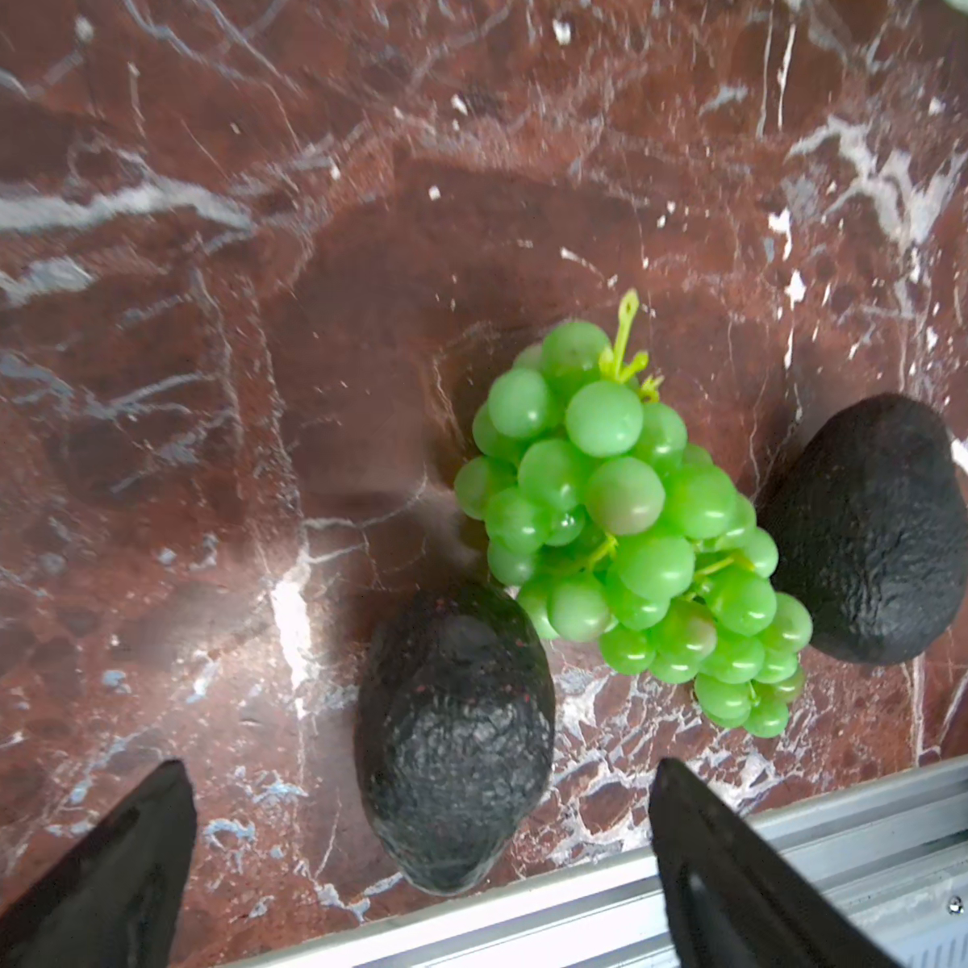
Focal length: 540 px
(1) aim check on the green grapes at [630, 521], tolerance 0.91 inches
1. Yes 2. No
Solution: 2
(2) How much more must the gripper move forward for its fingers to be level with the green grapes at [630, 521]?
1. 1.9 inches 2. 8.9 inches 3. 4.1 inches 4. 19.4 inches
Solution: 1
